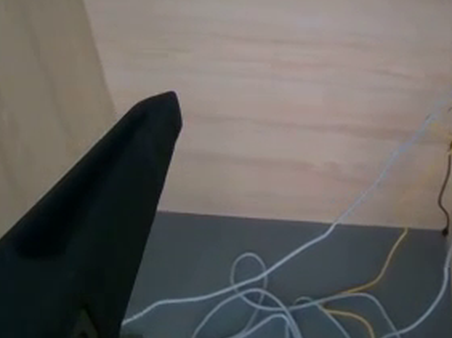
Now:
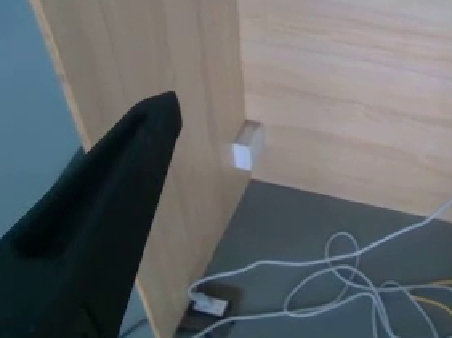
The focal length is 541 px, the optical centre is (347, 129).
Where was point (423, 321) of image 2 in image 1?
[339, 334]
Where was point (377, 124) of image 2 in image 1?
[266, 137]
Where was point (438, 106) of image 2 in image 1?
[325, 113]
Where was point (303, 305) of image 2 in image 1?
out of view
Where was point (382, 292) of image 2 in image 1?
[294, 310]
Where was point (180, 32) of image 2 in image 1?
[11, 71]
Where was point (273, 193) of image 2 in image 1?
[168, 222]
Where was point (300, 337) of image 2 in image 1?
out of view
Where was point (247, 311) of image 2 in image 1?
out of view
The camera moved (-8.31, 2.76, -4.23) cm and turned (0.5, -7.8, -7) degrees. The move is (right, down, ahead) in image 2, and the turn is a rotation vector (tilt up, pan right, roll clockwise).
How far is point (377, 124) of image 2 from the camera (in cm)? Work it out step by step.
Match in image 1: (266, 137)
Lens distortion: small
With the camera's turn undone = (266, 137) rotated by (-0.5, 7.8, 7) degrees = (339, 136)
Parallax in x = 339 − 377 = -38 px
Pixels from centre = 339 − 347 = -8 px
Depth = (focal length × move right − pixels from centre × move ahead) / parallax = (541 × (-8.31) − (-8) × (-4.23)) / (-38) = (-4495.71 − 33.84) / (-38) = -4529.55 / (-38) = 119.2 cm
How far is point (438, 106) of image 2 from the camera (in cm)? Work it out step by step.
Match in image 1: (325, 113)
Lens distortion: small
With the camera's turn undone = (325, 113) rotated by (-0.5, 7.8, 7) degrees = (400, 120)
Parallax in x = 400 − 438 = -38 px
Pixels from centre = 400 − 347 = 53 px
Depth = (focal length × move right − pixels from centre × move ahead) / parallax = (541 × (-8.31) − 53 × (-4.23)) / (-38) = (-4495.71 − (-224.19)) / (-38) = -4271.52 / (-38) = 112.4 cm
